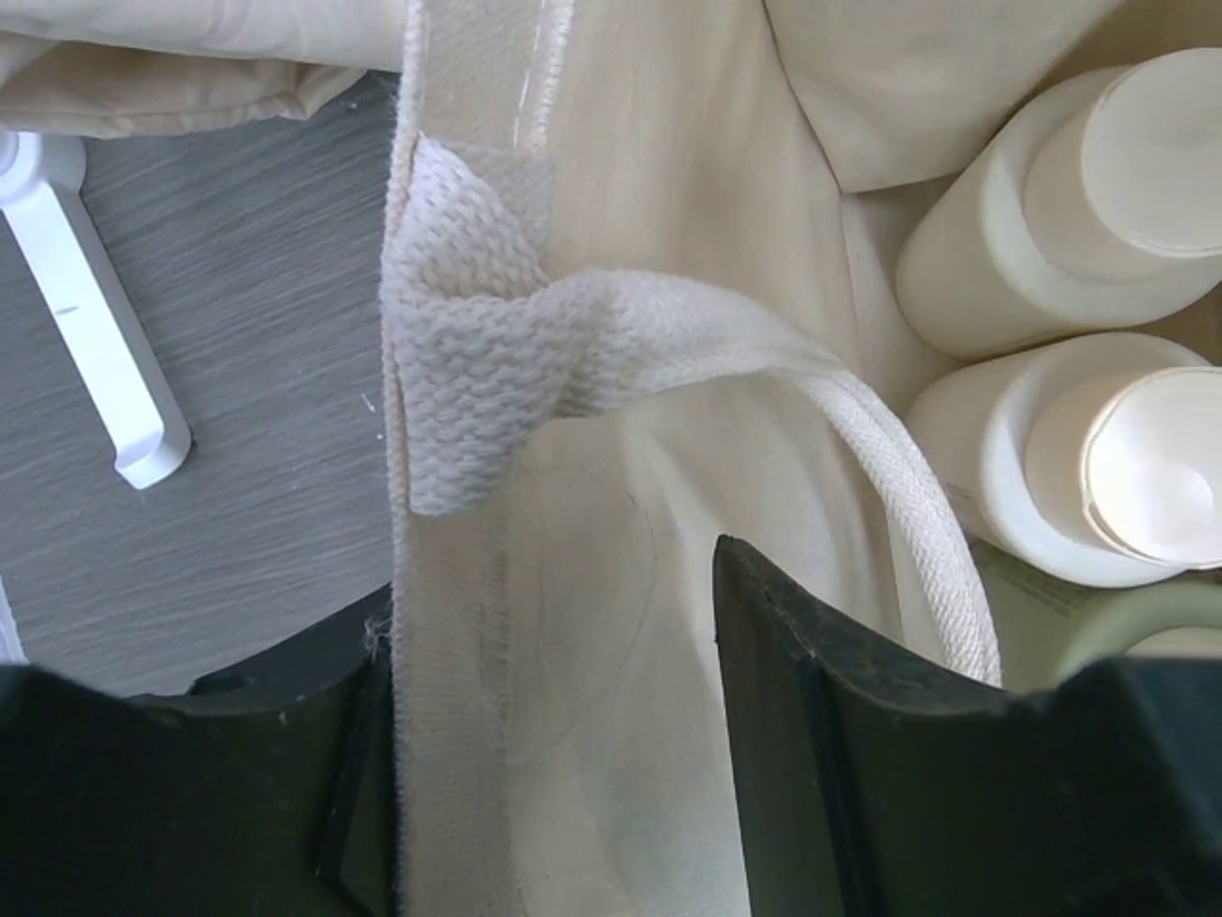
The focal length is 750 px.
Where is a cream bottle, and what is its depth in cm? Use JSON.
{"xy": [1079, 228], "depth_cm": 17.6}
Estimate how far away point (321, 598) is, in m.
0.378
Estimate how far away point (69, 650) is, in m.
0.407
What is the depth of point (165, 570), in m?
0.393
